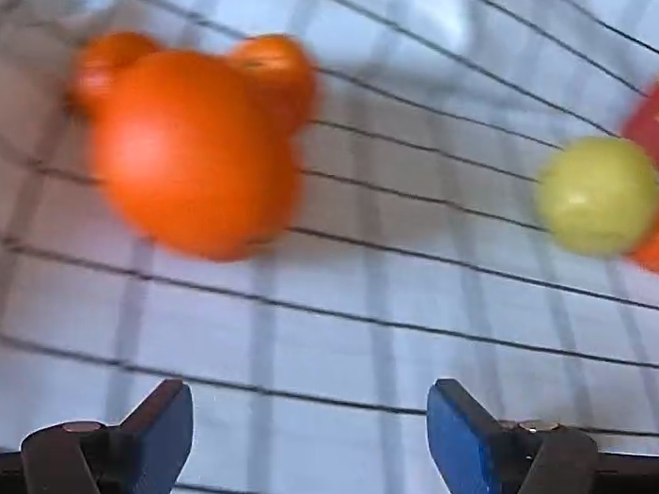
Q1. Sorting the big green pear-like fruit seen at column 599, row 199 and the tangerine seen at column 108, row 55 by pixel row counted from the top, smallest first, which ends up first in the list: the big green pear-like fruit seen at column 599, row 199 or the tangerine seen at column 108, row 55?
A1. the tangerine

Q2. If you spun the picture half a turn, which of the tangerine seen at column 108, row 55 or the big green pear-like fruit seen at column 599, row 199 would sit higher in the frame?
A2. the big green pear-like fruit

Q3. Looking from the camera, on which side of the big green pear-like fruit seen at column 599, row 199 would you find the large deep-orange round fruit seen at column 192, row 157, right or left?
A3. left

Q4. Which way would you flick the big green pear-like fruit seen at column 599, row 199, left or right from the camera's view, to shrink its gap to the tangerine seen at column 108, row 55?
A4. left

